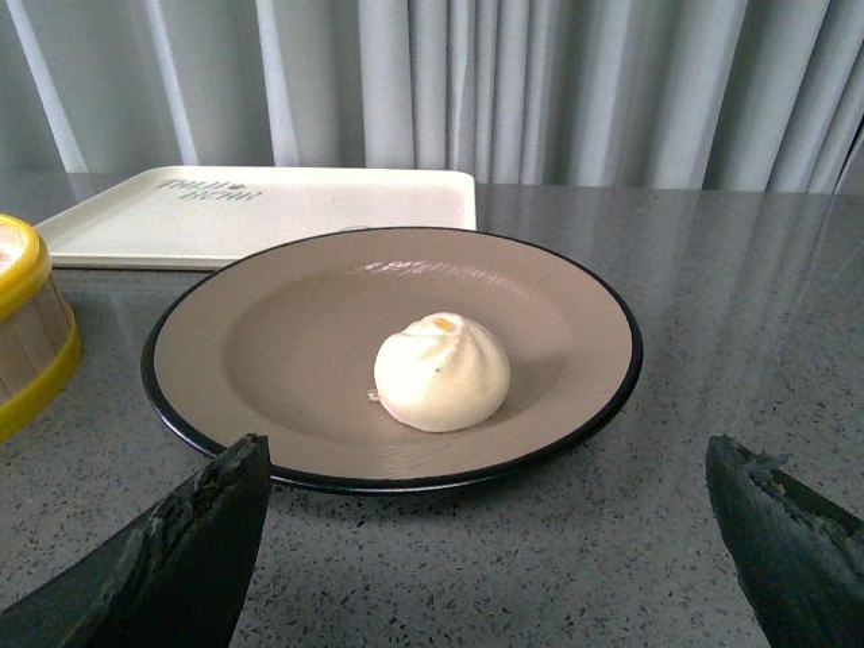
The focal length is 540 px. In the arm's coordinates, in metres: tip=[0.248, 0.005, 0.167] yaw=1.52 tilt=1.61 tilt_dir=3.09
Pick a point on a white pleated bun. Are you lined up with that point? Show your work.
White pleated bun: pixel (442, 371)
Spot straight below the gripper: below the image
Gap right in the image ≈ -0.006 m
Gap up in the image ≈ 0.110 m
Image right, in the arm's axes = (cos(yaw), sin(yaw)) = (cos(1.52), sin(1.52)) = (0.051, 0.999)
Image up, in the arm's axes = (-sin(yaw), cos(yaw)) = (-0.999, 0.051)
Move = gap right * image right + gap up * image up = -0.006 * (0.051, 0.999) + 0.110 * (-0.999, 0.051) = (-0.110, 0.000) m
Target = tip + move = (0.248, 0.005) + (-0.110, 0.000) = (0.138, 0.005) m
Length of the move = sqrt((-0.110)^2 + 0.000^2) = 0.110 m
Lined up (within 0.02 m)? 0.110 >= 0.02, so no
